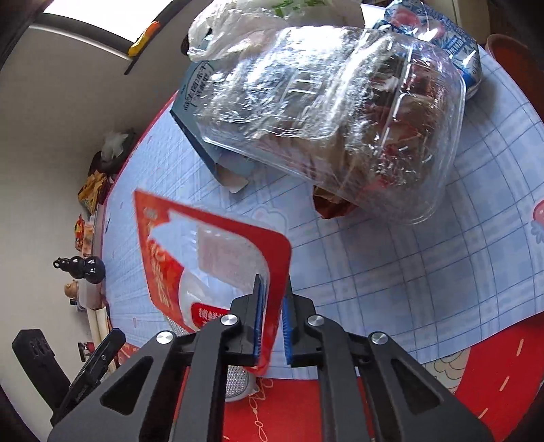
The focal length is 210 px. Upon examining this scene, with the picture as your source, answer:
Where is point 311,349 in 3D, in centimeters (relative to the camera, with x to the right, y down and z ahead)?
(1.5, 4.5, 6.5)

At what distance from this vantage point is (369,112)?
7.3cm

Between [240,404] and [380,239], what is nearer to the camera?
[380,239]

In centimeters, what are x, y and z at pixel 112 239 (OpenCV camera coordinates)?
(-54.3, 4.6, 56.5)

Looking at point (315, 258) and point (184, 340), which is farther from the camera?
point (315, 258)

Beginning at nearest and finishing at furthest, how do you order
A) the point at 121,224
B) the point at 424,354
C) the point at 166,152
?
the point at 424,354
the point at 166,152
the point at 121,224

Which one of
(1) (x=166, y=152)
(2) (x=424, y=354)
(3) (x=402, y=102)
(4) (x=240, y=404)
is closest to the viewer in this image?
(3) (x=402, y=102)

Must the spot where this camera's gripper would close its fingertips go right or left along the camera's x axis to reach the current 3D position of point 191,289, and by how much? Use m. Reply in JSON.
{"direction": "left", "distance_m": 0.059}

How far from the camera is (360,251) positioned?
138mm

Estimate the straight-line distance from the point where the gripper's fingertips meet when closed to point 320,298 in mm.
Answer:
45

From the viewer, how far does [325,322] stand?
75 mm

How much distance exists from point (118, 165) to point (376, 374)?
56.83 inches

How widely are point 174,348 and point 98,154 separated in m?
1.66

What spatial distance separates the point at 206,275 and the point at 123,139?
135.6 centimetres

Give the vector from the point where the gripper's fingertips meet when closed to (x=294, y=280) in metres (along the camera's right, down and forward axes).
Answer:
(0.018, 0.007, 0.036)

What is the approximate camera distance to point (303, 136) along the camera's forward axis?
3.63 inches

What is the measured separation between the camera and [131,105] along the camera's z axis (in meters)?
0.98

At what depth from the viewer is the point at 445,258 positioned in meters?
0.10

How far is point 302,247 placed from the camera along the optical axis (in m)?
0.17

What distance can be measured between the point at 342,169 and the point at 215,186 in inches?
7.49

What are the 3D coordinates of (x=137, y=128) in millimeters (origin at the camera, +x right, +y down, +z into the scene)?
(-954, -702, 1150)

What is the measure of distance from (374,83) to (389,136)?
0.03 metres

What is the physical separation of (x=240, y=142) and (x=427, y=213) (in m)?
0.11

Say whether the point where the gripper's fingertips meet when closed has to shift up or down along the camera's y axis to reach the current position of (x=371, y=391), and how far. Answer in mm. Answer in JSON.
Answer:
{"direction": "down", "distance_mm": 18}

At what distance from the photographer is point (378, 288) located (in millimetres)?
125

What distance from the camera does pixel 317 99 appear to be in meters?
0.09

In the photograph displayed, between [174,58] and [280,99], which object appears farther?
[174,58]
